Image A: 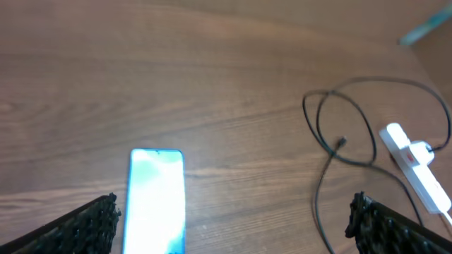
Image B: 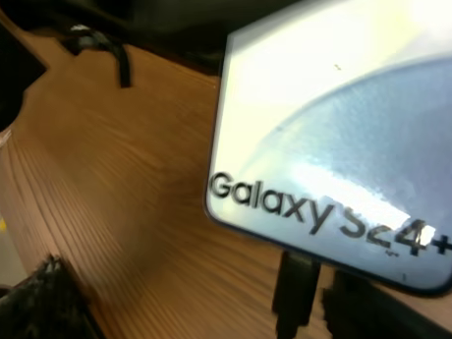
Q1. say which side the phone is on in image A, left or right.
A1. Left.

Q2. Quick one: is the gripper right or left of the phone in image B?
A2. Left.

